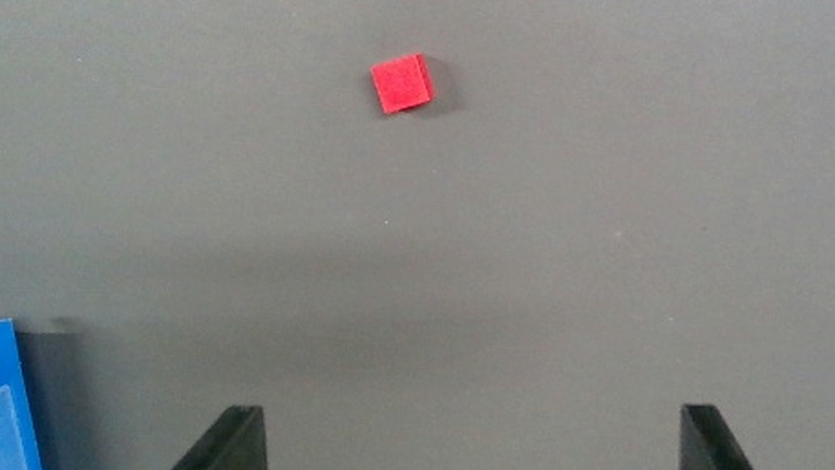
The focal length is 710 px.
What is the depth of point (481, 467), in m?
0.62
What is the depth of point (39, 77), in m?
0.56
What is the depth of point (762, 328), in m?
0.59
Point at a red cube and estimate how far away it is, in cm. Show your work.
Location: (401, 79)
Opposite edges: (378, 90), (429, 75)
Size in the image = sqrt((429 - 378)^2 + (90 - 75)^2) = 53 px
Physical size ≈ 4.1 cm
Depth = focal length * physical size / size in the image = 710 * 4.1 / 53 = 54.9 cm
